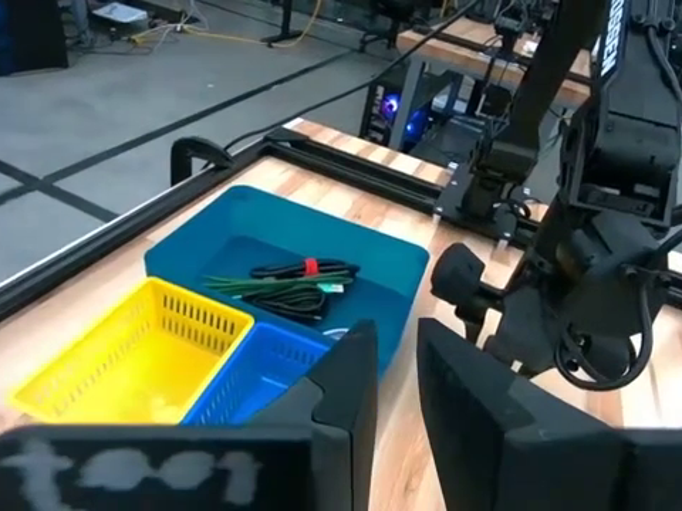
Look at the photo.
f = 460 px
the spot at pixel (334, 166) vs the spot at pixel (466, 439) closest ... the spot at pixel (466, 439)
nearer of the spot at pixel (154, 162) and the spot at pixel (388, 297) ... the spot at pixel (388, 297)
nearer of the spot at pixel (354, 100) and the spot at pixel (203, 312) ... the spot at pixel (203, 312)
